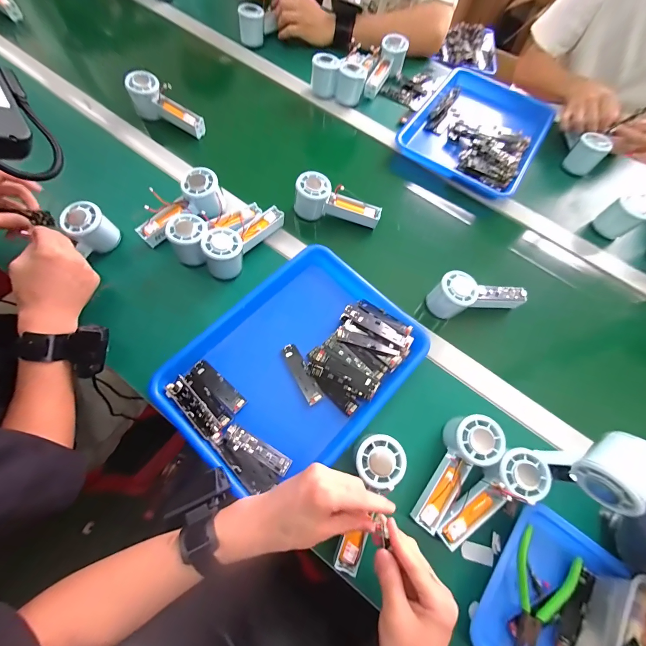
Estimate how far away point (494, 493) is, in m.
0.346
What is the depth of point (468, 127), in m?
0.645
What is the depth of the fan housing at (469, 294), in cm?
48.9
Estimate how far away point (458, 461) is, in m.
0.366
